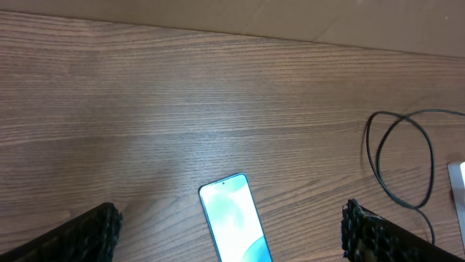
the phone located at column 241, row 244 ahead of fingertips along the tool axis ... 166 mm
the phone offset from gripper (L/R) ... right by 13 mm
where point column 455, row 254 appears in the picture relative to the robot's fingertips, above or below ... below
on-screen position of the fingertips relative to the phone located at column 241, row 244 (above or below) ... above
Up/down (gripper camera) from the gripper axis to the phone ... down
